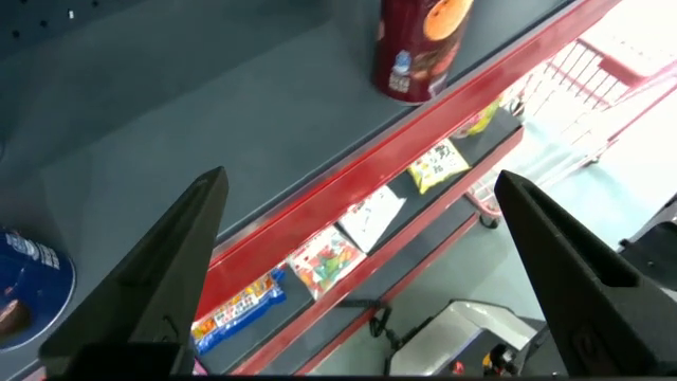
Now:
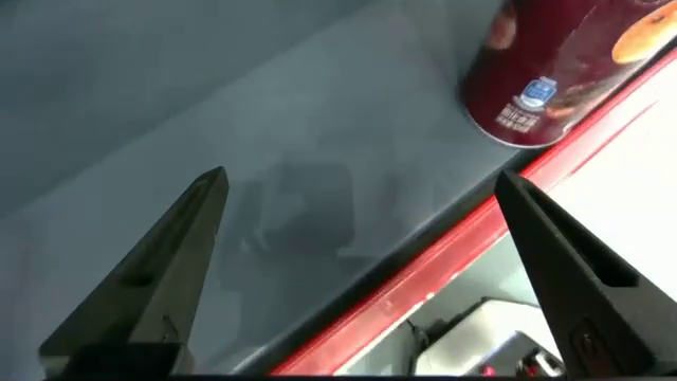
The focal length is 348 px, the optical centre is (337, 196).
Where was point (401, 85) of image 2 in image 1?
[333, 72]
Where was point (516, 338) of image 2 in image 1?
[482, 335]
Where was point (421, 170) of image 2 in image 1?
[344, 119]
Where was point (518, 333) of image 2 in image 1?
[484, 331]
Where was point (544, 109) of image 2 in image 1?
[409, 73]
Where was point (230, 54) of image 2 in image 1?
[219, 56]
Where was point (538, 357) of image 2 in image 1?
[506, 354]
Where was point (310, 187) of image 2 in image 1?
[272, 130]
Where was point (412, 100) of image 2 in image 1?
[339, 80]
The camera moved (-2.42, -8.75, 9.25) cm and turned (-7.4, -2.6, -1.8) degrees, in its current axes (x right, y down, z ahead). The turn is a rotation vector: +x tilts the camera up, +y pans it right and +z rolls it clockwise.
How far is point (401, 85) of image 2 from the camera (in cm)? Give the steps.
Same point in image 1: (333, 72)
Lens distortion: small
With the camera's turn undone = (333, 72) rotated by (7.4, 2.6, 1.8) degrees = (354, 19)
Parallax in y = 19 − 85 = -66 px
Pixels from centre = 19 − 196 = -177 px
Depth = (focal length × move down − pixels from centre × move ahead) / parallax = (348 × (-8.75) − (-177) × 9.25) / (-66) = (-3045 − (-1637.25)) / (-66) = -1407.75 / (-66) = 21.3 cm
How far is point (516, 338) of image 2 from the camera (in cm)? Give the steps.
Same point in image 1: (482, 335)
Lens distortion: small
With the camera's turn undone = (482, 335) rotated by (7.4, 2.6, 1.8) degrees = (491, 292)
Parallax in y = 292 − 338 = -46 px
Pixels from centre = 292 − 196 = 96 px
Depth = (focal length × move down − pixels from centre × move ahead) / parallax = (348 × (-8.75) − 96 × 9.25) / (-46) = (-3045 − 888) / (-46) = -3933 / (-46) = 85.5 cm
